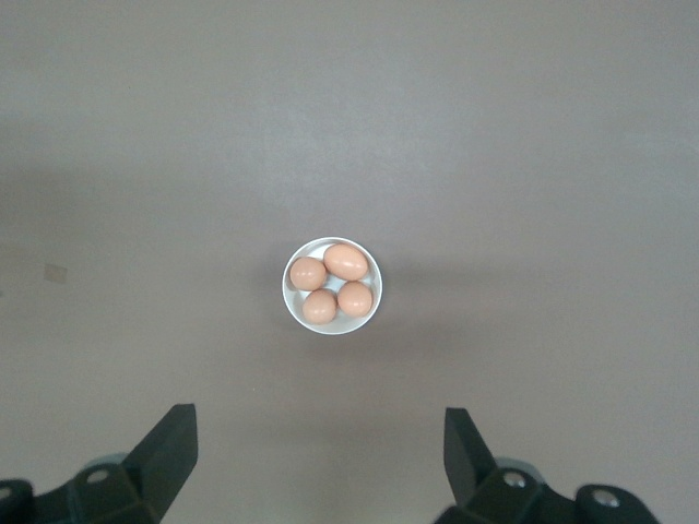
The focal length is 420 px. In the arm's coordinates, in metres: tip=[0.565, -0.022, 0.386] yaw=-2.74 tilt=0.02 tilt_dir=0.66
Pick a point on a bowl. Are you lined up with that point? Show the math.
Bowl: pixel (343, 324)
Spot straight below the gripper: (345, 278)
Offset right in the image ≈ -0.004 m
Offset up in the image ≈ -0.058 m
Image right, in the arm's axes = (cos(yaw), sin(yaw)) = (cos(-2.74), sin(-2.74)) = (-0.920, -0.391)
Image up, in the arm's axes = (-sin(yaw), cos(yaw)) = (0.391, -0.920)
Move = offset right × image right + offset up × image up = -0.004 × (-0.920, -0.391) + (-0.058) × (0.391, -0.920) = (-0.019, 0.055) m
New position = tip + move = (0.565, -0.022) + (-0.019, 0.055) = (0.546, 0.033) m
Length of the move = √((-0.019)² + 0.055²) = 0.058 m
Lined up (within 0.02 m)? 0.058 ≥ 0.02, so no
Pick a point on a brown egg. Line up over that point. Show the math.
Brown egg: pixel (355, 299)
Spot straight below the gripper: (345, 278)
Offset right in the image ≈ 0.011 m
Offset up in the image ≈ -0.025 m
Image right, in the arm's axes = (cos(yaw), sin(yaw)) = (cos(-2.74), sin(-2.74)) = (-0.920, -0.391)
Image up, in the arm's axes = (-sin(yaw), cos(yaw)) = (0.391, -0.920)
Move = offset right × image right + offset up × image up = 0.011 × (-0.920, -0.391) + (-0.025) × (0.391, -0.920) = (-0.020, 0.019) m
New position = tip + move = (0.565, -0.022) + (-0.020, 0.019) = (0.545, -0.003) m
Length of the move = √((-0.020)² + 0.019²) = 0.028 m
Lined up before moving (within 0.02 m)? 0.028 ≥ 0.02, so no
